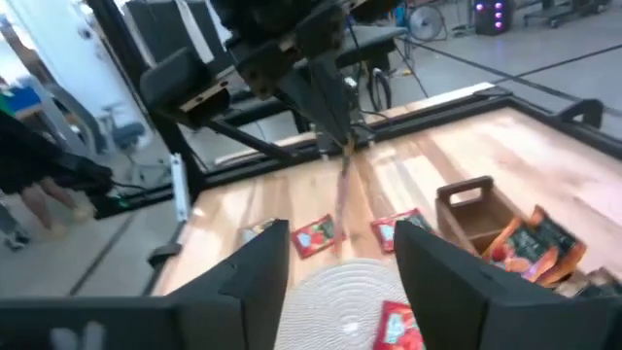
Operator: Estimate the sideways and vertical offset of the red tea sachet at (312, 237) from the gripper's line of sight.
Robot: I'd say 0.011 m left and 0.205 m down.
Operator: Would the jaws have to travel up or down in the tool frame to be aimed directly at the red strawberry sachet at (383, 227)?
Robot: The gripper should go down.
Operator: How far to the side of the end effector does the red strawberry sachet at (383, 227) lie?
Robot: 0.093 m right, more or less.
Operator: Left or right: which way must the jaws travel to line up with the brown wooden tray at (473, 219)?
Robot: That's right.
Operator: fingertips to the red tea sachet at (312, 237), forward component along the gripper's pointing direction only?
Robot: Around 0.331 m to go.
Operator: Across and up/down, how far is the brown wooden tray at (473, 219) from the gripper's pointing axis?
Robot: Shift 0.203 m right and 0.143 m down.
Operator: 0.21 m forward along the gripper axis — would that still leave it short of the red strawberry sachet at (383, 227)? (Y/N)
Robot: Y
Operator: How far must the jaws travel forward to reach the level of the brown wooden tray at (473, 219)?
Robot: 0.275 m ahead.
